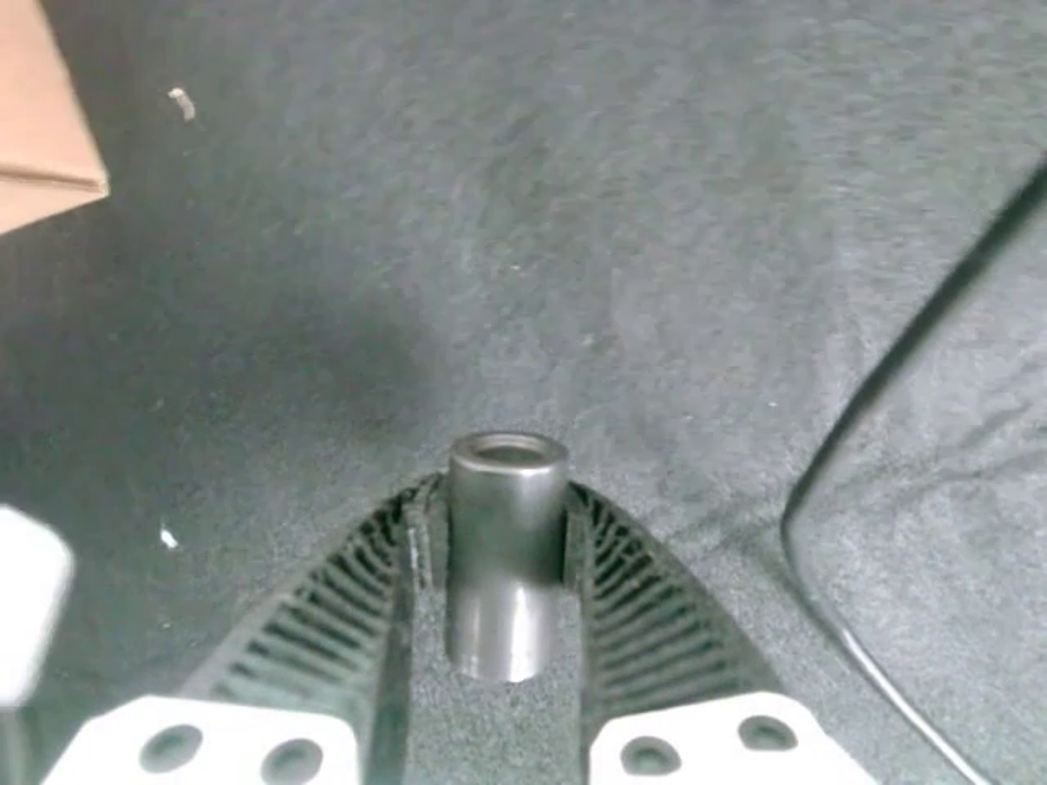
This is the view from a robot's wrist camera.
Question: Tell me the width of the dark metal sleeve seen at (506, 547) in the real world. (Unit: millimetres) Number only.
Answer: 19

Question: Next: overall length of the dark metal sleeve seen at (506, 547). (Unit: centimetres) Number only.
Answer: 4.1

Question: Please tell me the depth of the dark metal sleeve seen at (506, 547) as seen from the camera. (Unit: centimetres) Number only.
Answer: 11.5

